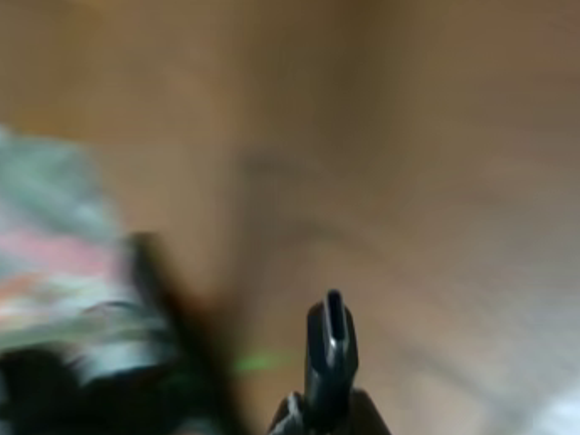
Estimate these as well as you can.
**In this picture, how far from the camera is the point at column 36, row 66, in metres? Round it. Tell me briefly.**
The point at column 36, row 66 sits 0.81 m from the camera.

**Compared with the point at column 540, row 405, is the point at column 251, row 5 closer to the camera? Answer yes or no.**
No

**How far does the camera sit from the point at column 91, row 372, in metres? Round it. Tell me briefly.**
From the lens, the point at column 91, row 372 is about 0.42 m away.

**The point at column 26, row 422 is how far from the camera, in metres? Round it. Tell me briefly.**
In camera coordinates, the point at column 26, row 422 has a depth of 0.38 m.

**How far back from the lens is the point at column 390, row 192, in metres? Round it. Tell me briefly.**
The depth of the point at column 390, row 192 is 0.30 m.

